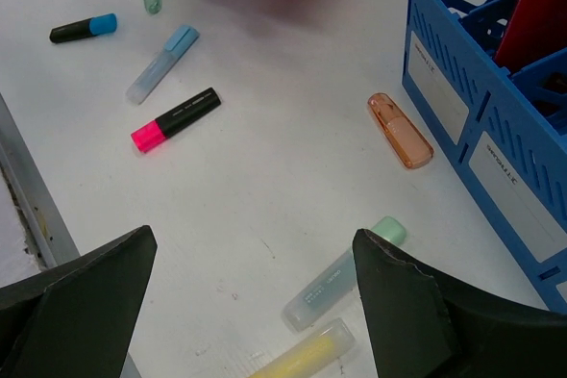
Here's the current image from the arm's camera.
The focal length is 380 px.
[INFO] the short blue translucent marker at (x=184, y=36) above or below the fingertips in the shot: Above
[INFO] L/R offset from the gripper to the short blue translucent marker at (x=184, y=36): Left: 99 mm
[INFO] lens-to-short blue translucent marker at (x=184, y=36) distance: 458 mm
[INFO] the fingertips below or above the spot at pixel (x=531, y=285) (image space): Above
